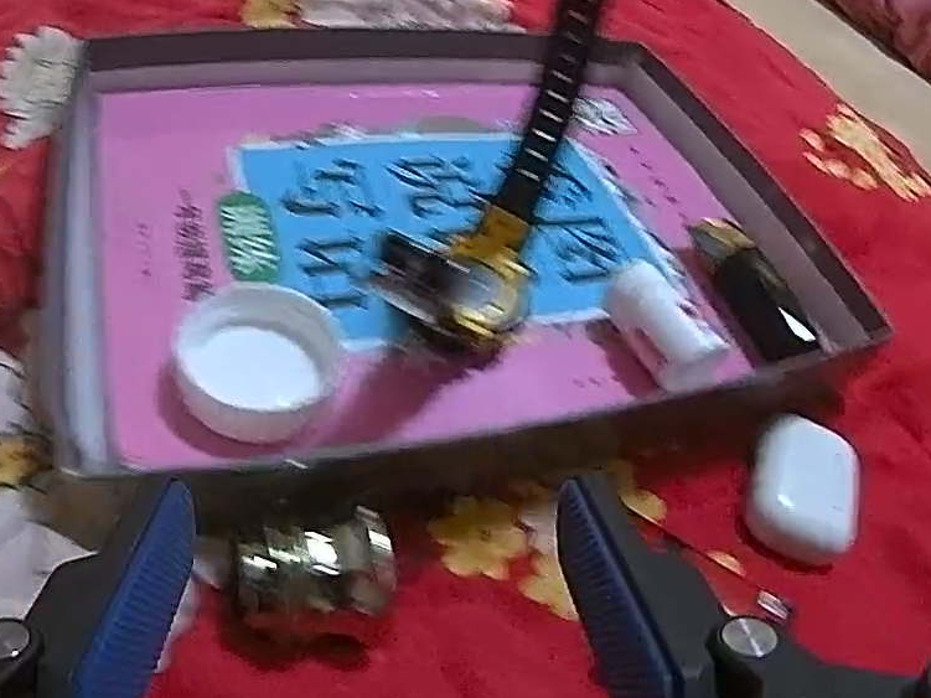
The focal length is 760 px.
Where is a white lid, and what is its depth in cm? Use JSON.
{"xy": [260, 363], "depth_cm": 22.8}
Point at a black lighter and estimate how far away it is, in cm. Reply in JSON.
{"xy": [756, 287], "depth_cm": 27.8}
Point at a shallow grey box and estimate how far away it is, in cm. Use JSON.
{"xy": [763, 200], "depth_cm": 32.5}
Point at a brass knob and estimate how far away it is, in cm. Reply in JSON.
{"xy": [313, 565], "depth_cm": 17.1}
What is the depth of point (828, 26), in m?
0.669
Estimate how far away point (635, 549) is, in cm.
9.4
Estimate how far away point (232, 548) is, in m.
0.192
